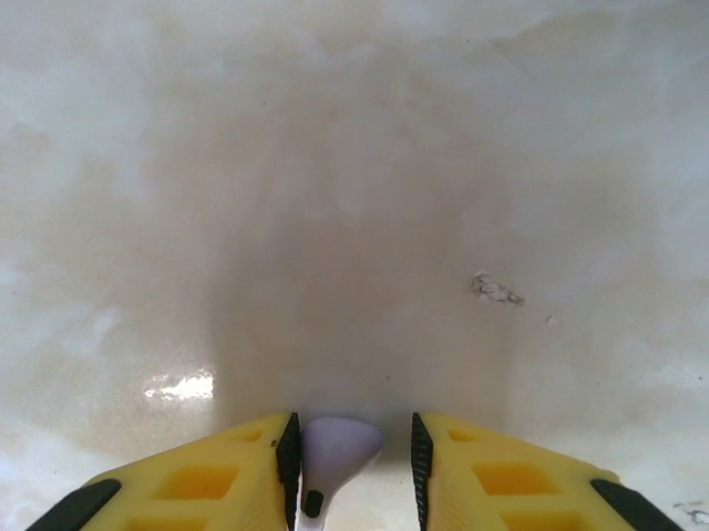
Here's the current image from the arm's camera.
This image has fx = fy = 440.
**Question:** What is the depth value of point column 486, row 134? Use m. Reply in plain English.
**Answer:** Point column 486, row 134 lies at roughly 0.08 m from the camera.

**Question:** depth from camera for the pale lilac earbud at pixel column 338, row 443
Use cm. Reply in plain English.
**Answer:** The pale lilac earbud at pixel column 338, row 443 appears at a camera distance of 9 cm.

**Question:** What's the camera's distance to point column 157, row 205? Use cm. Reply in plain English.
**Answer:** From the viewpoint of this photo, point column 157, row 205 is 8 cm away.

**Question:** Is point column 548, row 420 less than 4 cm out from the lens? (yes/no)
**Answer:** No

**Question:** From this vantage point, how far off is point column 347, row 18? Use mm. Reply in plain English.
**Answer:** Point column 347, row 18 is at a depth of 74 mm.

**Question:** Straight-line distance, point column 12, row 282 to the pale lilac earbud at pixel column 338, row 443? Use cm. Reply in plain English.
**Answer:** The distance separating point column 12, row 282 and the pale lilac earbud at pixel column 338, row 443 is roughly 7 cm.

